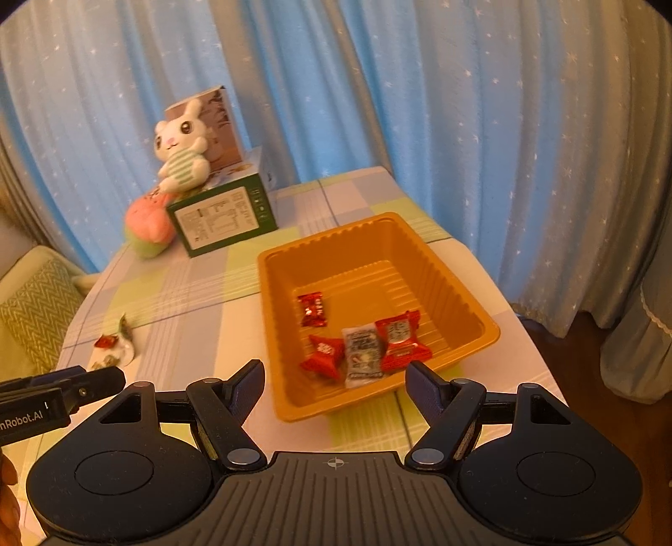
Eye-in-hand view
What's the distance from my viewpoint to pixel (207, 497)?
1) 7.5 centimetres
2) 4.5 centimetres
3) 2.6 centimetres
2

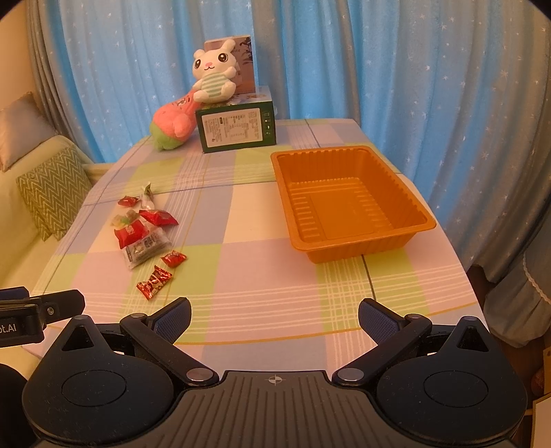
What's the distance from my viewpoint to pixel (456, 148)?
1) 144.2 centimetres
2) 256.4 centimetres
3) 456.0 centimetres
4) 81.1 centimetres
4

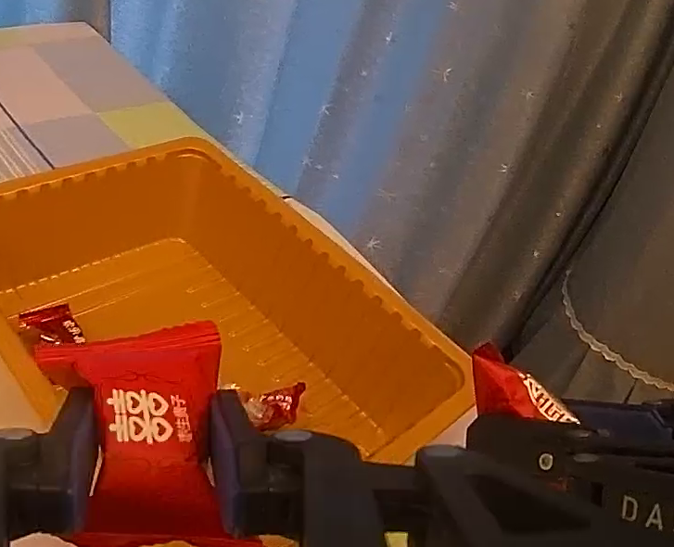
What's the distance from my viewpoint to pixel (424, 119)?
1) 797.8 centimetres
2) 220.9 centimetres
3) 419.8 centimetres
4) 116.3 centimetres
4

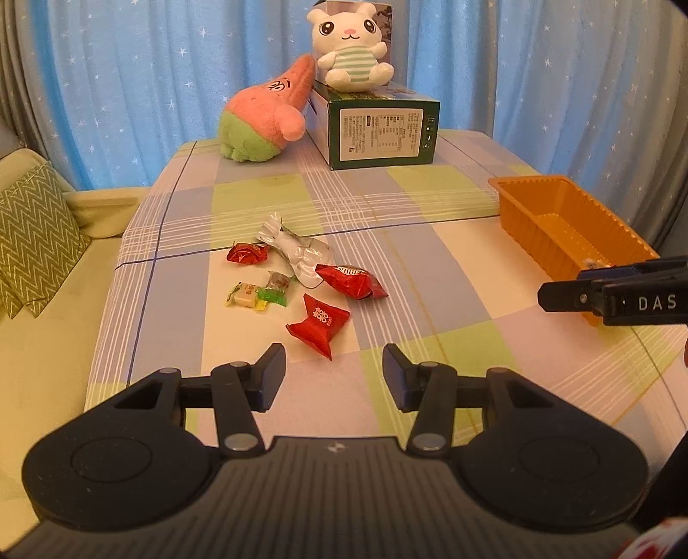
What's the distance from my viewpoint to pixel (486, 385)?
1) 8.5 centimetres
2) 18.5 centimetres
1

